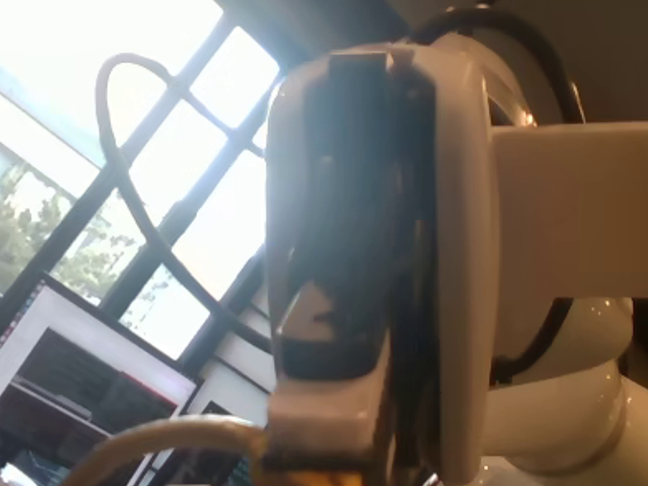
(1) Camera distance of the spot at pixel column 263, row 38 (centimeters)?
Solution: 287.4 centimeters.
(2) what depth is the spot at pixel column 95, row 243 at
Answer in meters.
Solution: The camera is 3.156 meters from the spot at pixel column 95, row 243.
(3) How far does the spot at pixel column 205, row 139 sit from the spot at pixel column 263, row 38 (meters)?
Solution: Just about 0.440 meters.
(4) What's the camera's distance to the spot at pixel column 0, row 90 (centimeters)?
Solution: I'd estimate 300.4 centimeters.
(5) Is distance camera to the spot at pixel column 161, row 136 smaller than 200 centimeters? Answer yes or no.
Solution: no
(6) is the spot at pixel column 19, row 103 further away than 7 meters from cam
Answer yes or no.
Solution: no
